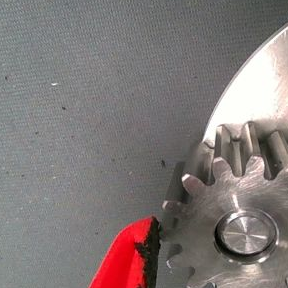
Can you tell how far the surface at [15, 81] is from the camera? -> about 12.3 centimeters
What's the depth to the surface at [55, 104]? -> about 12.3 centimeters
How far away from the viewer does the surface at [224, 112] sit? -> about 10.6 centimeters
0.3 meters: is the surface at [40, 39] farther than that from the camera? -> no
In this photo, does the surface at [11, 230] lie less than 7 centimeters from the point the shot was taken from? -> no
